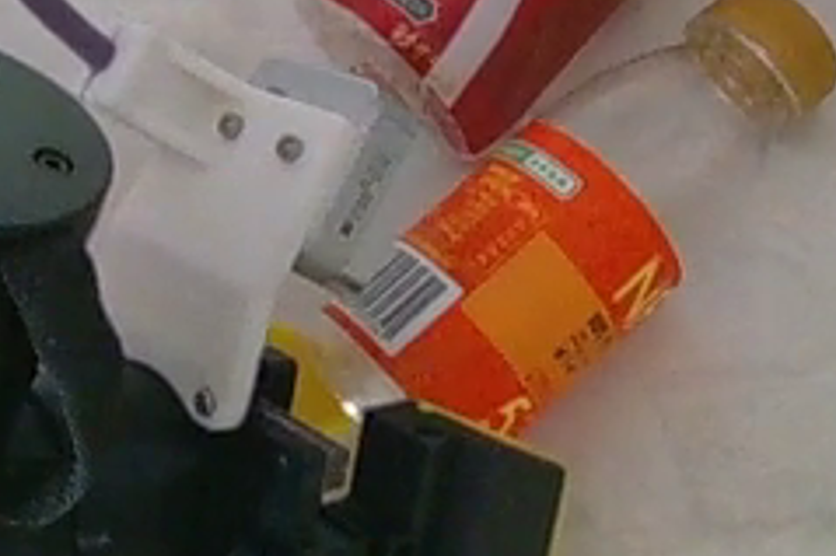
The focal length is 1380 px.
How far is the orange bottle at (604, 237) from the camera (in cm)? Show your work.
Actual size ≈ 5.5 cm
Opposite edges: (511, 137), (659, 296)
Apparent size = √((659 − 511)² + (296 − 137)²) = 217 px
Depth = focal length × actual size ÷ apparent size = 1380 × 5.5 ÷ 217 = 35.0 cm
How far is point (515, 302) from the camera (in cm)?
33.5
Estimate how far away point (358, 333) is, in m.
0.340
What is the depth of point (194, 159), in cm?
26.9
